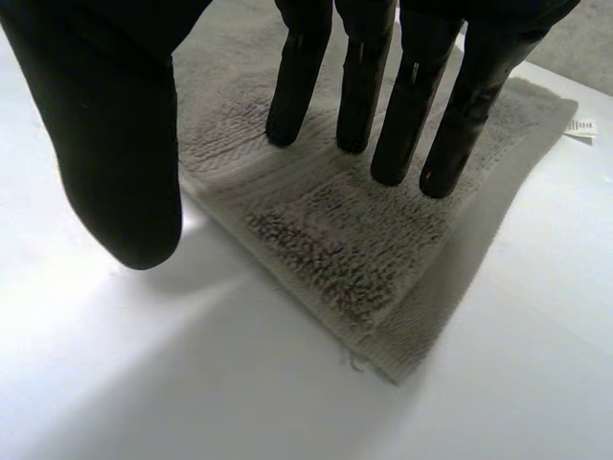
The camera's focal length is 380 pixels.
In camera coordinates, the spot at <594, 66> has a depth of 20.4 in.
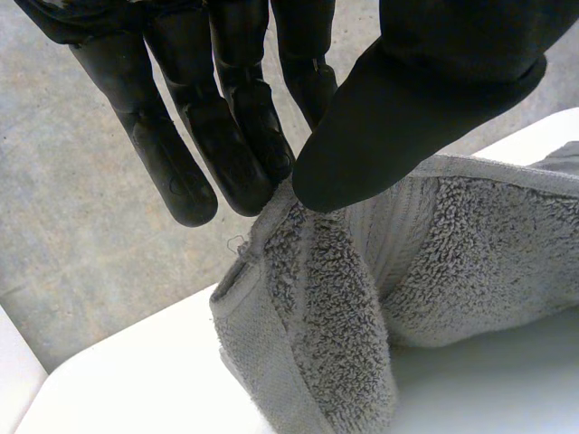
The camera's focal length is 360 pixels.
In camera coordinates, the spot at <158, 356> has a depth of 18.2 in.
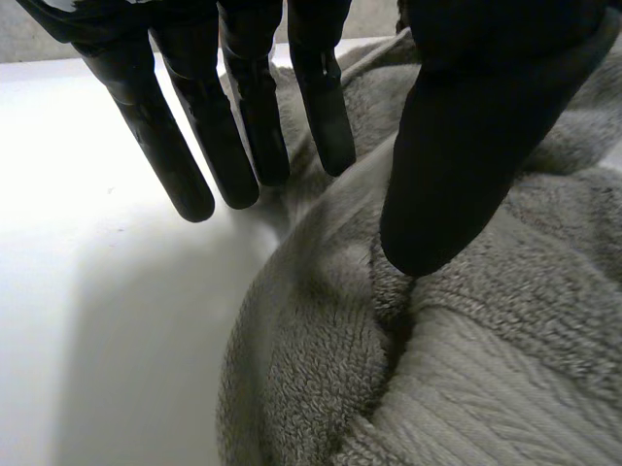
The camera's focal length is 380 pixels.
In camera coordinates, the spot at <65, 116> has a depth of 13.8 in.
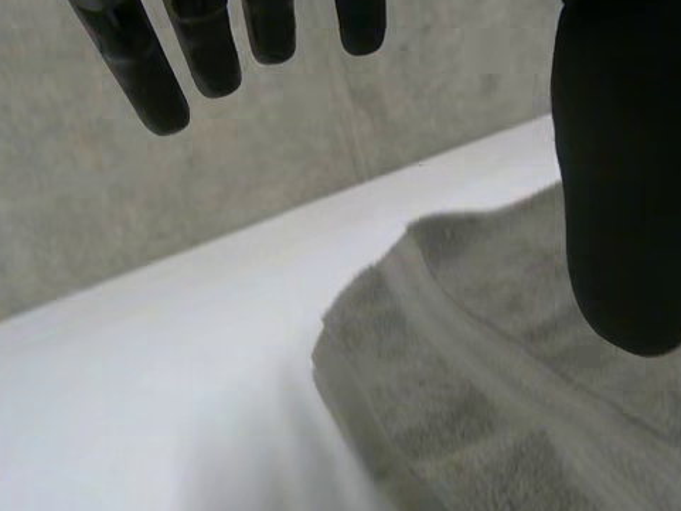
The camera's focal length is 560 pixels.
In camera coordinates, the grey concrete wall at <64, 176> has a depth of 25.8 in.
